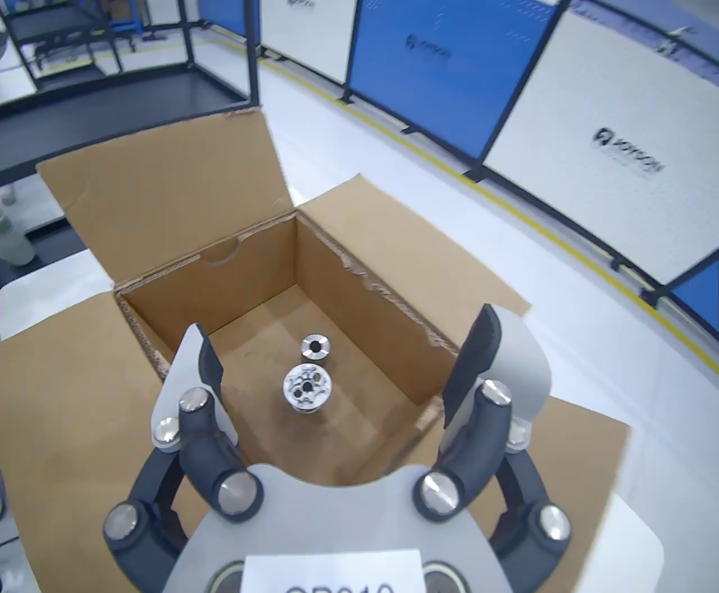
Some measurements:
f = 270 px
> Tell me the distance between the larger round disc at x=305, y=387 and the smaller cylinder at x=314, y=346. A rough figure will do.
6 centimetres
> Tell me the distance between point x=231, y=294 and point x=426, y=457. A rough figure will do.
31 centimetres
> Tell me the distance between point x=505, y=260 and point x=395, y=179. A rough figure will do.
90 centimetres
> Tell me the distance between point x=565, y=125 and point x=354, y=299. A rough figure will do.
208 centimetres
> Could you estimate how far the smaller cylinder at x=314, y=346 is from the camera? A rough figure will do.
39 centimetres
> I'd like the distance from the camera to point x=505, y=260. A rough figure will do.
158 centimetres
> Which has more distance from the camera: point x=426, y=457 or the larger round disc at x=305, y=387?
the larger round disc at x=305, y=387
